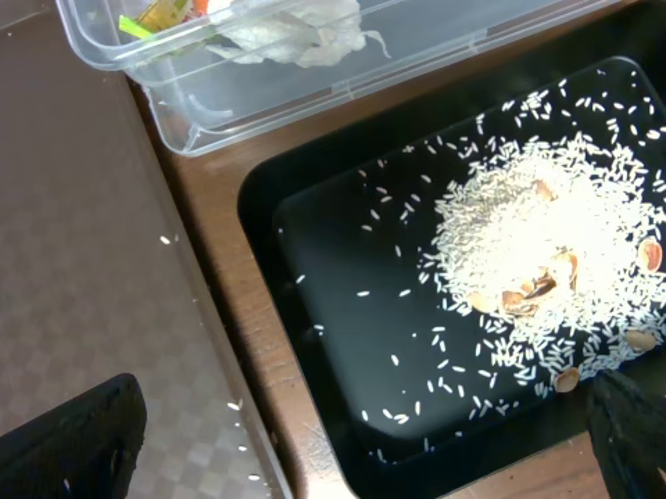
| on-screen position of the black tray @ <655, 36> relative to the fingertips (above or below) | above |
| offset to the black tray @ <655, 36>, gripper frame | right 0.172 meters, up 0.075 meters and forward 0.216 meters |
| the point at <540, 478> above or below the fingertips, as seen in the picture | below |
